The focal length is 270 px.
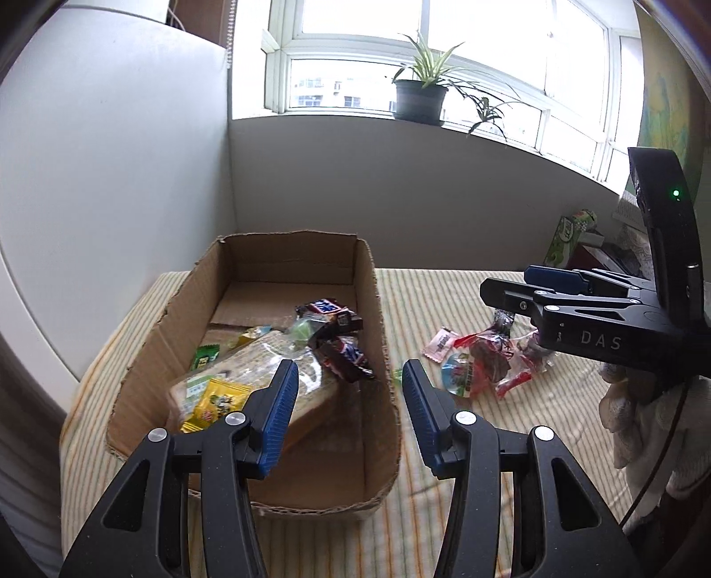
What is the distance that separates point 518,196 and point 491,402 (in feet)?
2.507

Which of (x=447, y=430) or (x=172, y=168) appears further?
(x=172, y=168)

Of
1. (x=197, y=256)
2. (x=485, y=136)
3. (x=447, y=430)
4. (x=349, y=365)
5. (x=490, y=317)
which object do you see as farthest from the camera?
(x=485, y=136)

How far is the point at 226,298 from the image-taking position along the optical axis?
279mm

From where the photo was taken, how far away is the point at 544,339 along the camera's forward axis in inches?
4.14

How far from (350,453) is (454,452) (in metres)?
0.125

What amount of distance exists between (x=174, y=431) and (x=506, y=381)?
27.0 cm

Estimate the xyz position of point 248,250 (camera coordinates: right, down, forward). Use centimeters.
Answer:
(-11.3, -5.0, 28.8)

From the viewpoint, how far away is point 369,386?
0.184m

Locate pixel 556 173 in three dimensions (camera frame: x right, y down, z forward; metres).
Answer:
(0.687, -0.405, 0.652)

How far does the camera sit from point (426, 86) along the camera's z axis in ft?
1.529

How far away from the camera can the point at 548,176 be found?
66.1cm

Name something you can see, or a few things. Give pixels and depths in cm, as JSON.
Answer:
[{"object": "open cardboard box", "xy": [378, 311], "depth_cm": 19.5}, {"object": "potted plant", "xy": [420, 98], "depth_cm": 54.1}, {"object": "yellow packet", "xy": [218, 400], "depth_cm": 13.4}, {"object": "bagged bread loaf", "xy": [262, 360], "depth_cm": 17.8}]

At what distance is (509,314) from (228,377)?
0.299 meters

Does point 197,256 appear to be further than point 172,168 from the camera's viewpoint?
Yes

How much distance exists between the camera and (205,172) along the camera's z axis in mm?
463

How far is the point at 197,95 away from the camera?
1.143ft

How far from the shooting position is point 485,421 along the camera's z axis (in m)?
0.071
